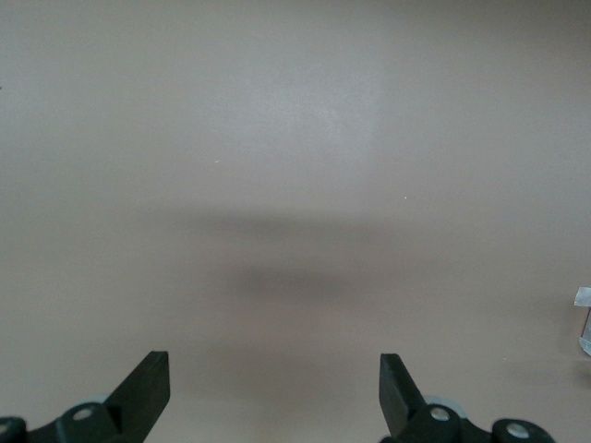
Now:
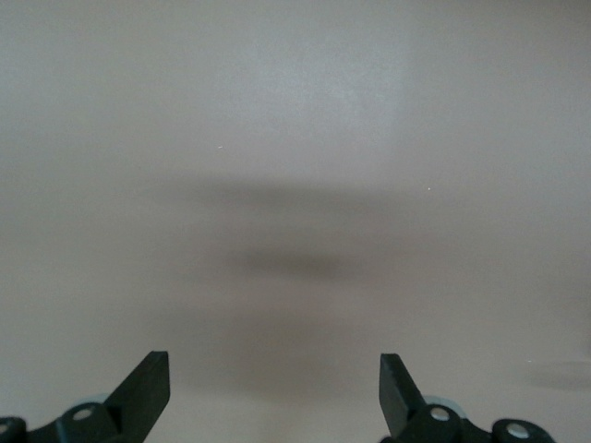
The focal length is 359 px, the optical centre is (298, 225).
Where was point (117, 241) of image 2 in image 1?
[121, 250]
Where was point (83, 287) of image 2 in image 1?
[87, 295]
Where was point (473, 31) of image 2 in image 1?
[439, 59]
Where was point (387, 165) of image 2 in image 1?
[368, 177]
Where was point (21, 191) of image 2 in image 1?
[34, 205]
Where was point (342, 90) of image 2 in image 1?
[326, 111]
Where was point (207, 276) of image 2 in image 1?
[204, 282]
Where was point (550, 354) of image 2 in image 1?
[530, 353]
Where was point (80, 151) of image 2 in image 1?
[90, 168]
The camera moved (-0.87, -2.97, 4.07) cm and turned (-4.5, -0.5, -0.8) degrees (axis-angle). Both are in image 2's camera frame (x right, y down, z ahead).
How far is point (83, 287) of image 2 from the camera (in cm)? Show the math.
In image 1: (87, 295)
Lens distortion: small
Corrected for the turn = (87, 295) rotated by (4.5, 0.5, 0.8) degrees = (93, 263)
Shift in y = 263 − 287 = -24 px
Pixels from centre = 263 − 225 = 38 px
Depth = (focal length × move down − pixels from centre × move ahead) ÷ shift = (359 × (-2.97) − 38 × 4.07) ÷ (-24) = (-1066.23 − 154.66) ÷ (-24) = -1220.89 ÷ (-24) = 50.9 cm
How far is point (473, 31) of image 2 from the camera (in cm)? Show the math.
In image 1: (439, 59)
Lens distortion: small
Corrected for the turn = (439, 59) rotated by (4.5, 0.5, 0.8) degrees = (451, 25)
Shift in x = 451 − 473 = -22 px
Pixels from centre = 451 − 298 = 153 px
Depth = (focal length × move right − pixels from centre × move ahead) ÷ shift = (359 × (-0.87) − 153 × 4.07) ÷ (-22) = (-312.33 − 622.71) ÷ (-22) = -935.04 ÷ (-22) = 42.5 cm
